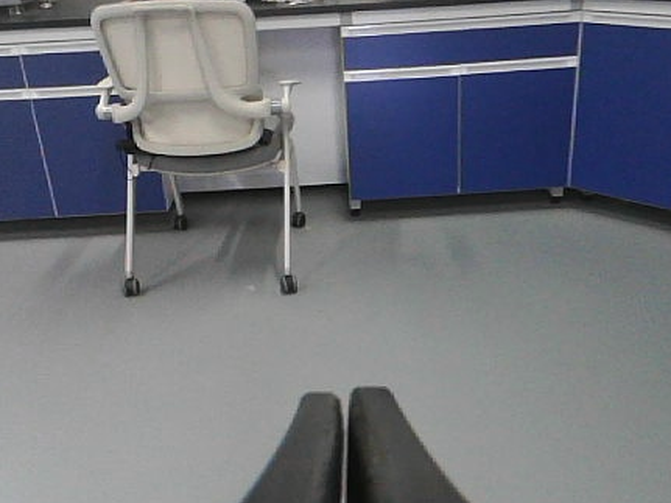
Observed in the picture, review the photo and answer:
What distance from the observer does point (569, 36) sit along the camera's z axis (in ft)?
8.174

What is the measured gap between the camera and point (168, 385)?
1.876m

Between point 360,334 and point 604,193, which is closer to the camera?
point 360,334

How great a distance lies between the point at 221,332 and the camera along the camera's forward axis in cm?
209.0

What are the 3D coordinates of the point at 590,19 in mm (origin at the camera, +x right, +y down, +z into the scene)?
(810, -738, 2446)

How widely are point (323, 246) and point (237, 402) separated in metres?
0.867

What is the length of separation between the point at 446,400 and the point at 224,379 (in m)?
0.541

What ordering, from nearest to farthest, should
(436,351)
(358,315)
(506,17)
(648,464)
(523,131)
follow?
(648,464)
(436,351)
(358,315)
(506,17)
(523,131)

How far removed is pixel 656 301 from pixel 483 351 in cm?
53.7

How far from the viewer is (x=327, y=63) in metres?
2.797

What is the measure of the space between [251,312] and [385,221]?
28.87 inches

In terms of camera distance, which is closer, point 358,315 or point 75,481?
point 75,481

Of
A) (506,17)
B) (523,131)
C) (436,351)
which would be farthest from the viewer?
(523,131)

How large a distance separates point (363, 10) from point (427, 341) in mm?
1118

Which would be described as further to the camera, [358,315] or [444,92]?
[444,92]

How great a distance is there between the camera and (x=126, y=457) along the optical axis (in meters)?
1.642

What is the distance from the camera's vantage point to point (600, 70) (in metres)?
2.481

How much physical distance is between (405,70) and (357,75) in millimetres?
160

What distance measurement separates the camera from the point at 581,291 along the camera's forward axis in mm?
2159

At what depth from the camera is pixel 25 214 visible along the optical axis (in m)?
2.720

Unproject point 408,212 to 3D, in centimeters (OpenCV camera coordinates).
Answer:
(26.4, -14.2, 278.0)

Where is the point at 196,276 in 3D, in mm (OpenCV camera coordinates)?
(-436, 78, 2418)

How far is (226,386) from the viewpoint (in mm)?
1851
